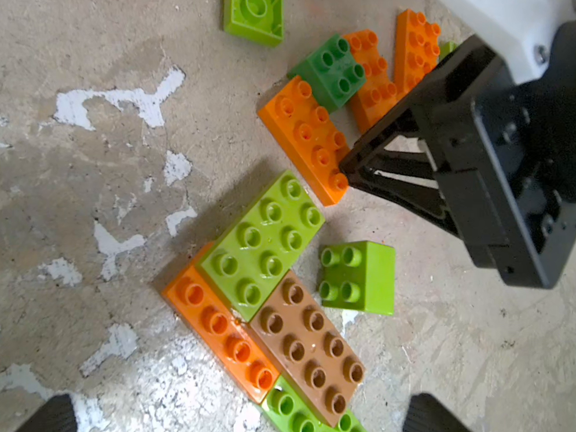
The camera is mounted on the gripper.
<question>Give your best guess for how wide the brown brick is. In metres, please. Tell me briefly.</question>
<answer>Best guess: 0.033 metres.</answer>
